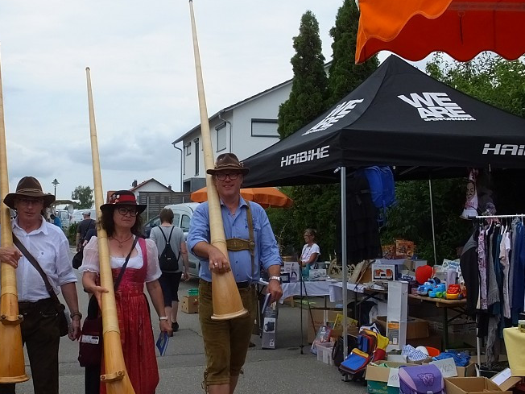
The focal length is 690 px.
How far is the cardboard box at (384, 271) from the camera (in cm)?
840.6
